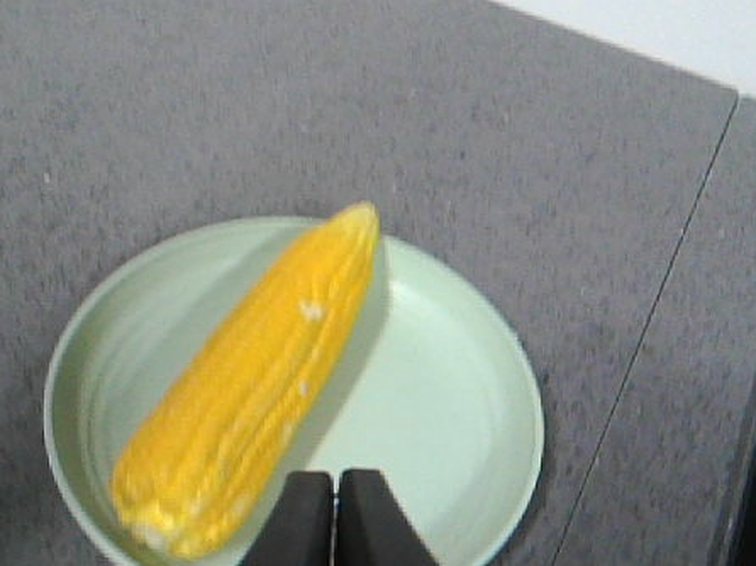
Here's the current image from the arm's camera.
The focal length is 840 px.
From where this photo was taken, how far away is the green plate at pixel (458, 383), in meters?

0.366 m

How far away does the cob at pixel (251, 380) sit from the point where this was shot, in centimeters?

30.9 cm

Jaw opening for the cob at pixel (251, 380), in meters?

0.047 m

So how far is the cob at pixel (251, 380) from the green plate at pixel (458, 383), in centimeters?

10.2 cm

